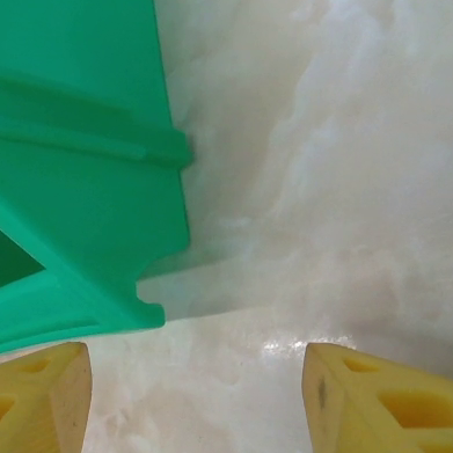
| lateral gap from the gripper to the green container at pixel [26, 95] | left 4.3cm |
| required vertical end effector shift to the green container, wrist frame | up 4.5cm |
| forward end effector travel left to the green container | 4.5cm |
